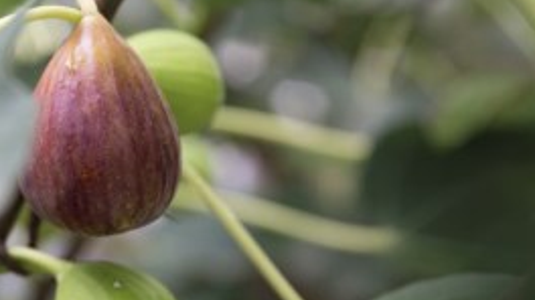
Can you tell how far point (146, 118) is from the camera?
375 millimeters

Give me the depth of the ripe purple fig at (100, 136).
370 millimeters

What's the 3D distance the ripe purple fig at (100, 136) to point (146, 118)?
12 millimeters

